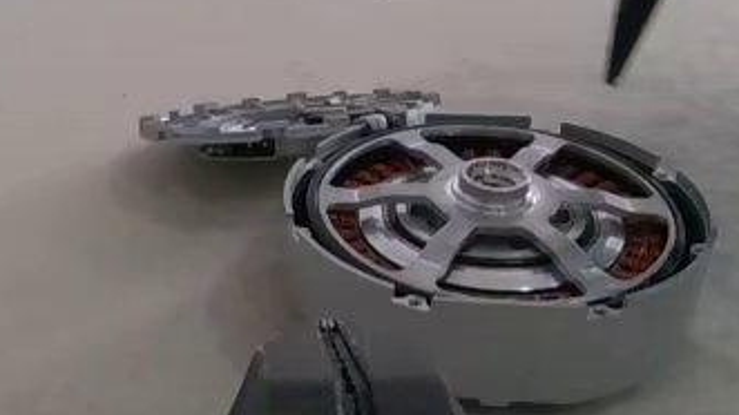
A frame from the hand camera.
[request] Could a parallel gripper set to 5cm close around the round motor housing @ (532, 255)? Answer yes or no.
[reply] no
